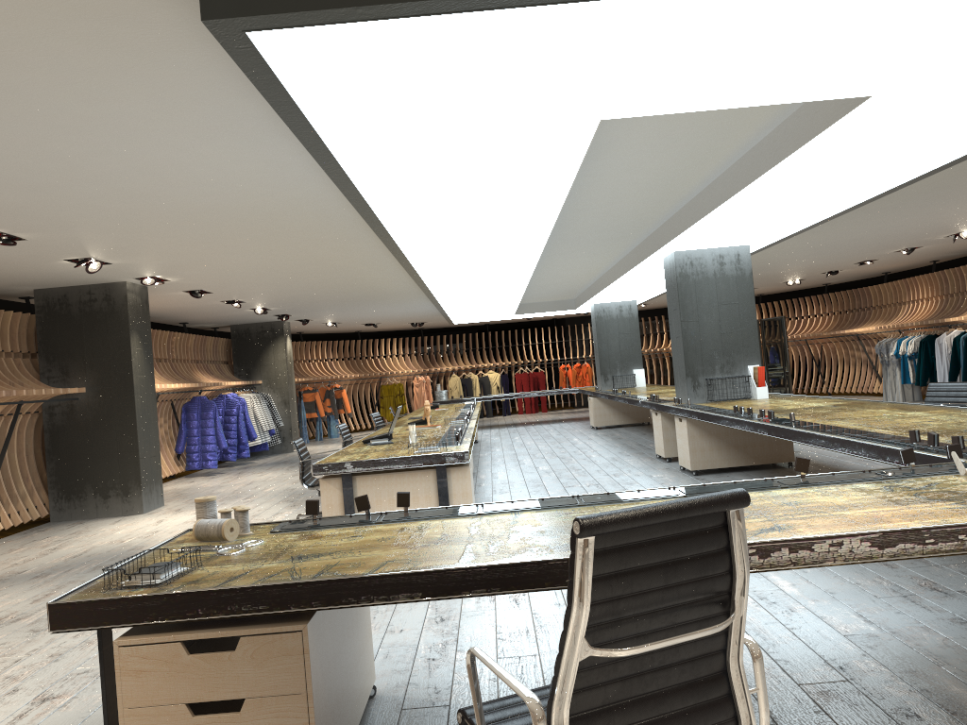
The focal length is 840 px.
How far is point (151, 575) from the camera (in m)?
2.703
